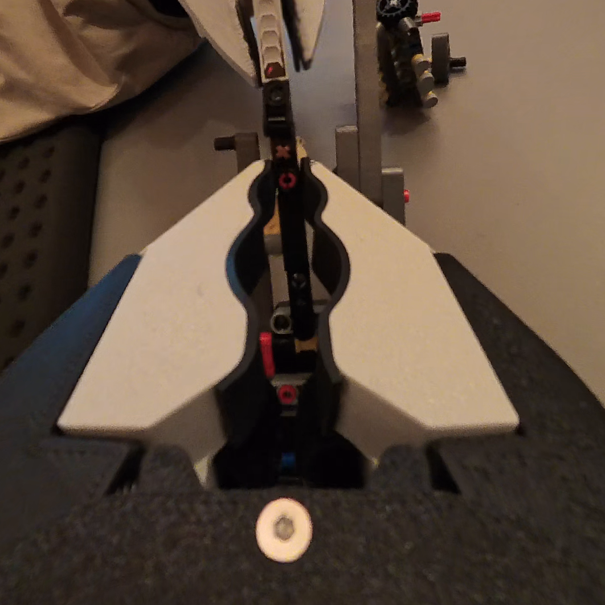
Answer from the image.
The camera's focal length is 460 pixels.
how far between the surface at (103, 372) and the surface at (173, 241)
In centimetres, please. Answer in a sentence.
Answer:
A straight line from the surface at (103, 372) to the surface at (173, 241) would be 3.4 cm long.
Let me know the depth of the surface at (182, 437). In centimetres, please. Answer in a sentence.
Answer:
The surface at (182, 437) lies at roughly 7.0 cm from the camera.
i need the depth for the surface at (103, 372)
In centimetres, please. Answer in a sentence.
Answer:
The distance from the camera to the surface at (103, 372) is 7.4 cm.
